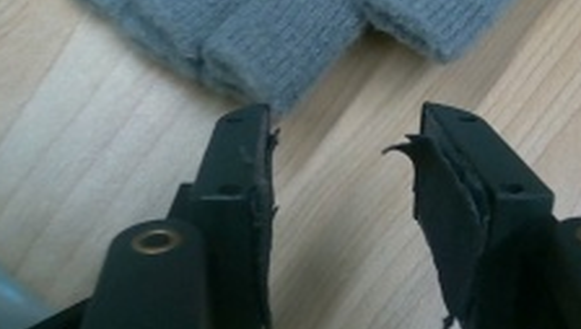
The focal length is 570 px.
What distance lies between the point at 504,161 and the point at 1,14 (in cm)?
13.5

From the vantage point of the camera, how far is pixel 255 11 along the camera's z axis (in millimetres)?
133

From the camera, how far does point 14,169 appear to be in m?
0.138

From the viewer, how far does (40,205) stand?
5.33 inches

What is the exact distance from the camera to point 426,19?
0.411 ft

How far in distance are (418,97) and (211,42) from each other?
0.055m

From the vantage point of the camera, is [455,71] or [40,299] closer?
[40,299]

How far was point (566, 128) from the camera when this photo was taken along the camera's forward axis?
0.474ft

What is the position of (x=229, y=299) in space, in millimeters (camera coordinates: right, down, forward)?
(-9, 19, 80)

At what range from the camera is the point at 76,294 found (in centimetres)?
12.9

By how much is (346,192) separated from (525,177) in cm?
6.3

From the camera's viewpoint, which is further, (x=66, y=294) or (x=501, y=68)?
(x=501, y=68)

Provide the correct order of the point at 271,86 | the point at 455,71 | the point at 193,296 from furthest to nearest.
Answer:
1. the point at 455,71
2. the point at 271,86
3. the point at 193,296

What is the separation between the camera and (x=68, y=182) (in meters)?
0.137

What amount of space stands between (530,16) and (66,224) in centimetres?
13.4

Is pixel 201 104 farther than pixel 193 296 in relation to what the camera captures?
Yes

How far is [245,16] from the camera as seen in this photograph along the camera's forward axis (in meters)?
0.132

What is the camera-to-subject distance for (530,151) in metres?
0.142

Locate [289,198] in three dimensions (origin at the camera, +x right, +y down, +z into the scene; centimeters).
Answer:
(0.0, 0.8, 13.7)

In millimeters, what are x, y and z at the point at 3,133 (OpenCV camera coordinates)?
(-71, -8, 141)

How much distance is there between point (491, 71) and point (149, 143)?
0.092 m

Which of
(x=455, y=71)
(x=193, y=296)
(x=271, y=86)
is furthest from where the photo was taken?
(x=455, y=71)

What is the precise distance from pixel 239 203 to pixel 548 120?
0.103 metres
